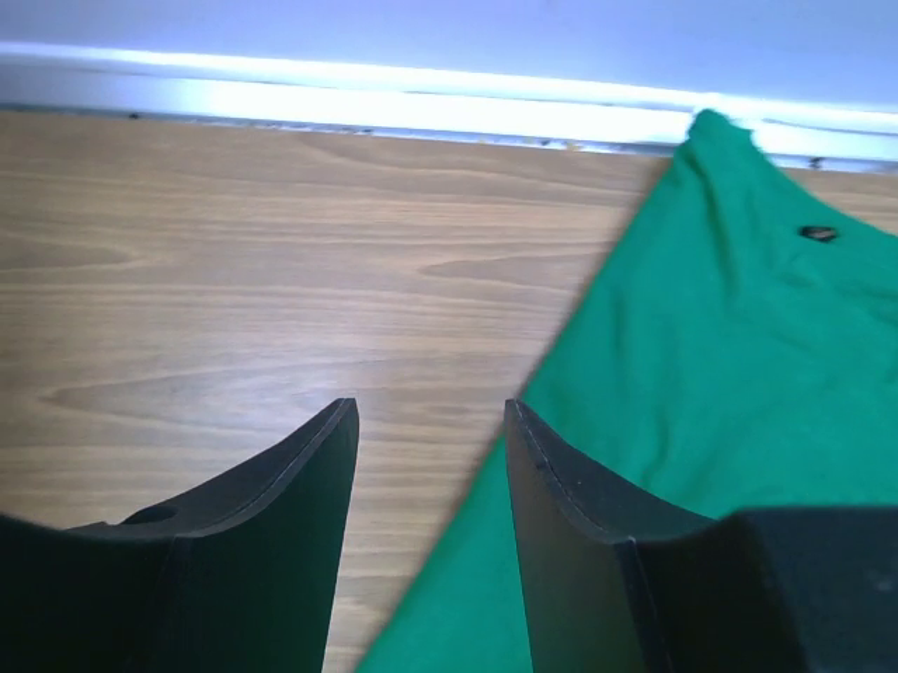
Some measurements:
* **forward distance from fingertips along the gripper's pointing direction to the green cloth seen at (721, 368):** 93 millimetres
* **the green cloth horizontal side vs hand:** right
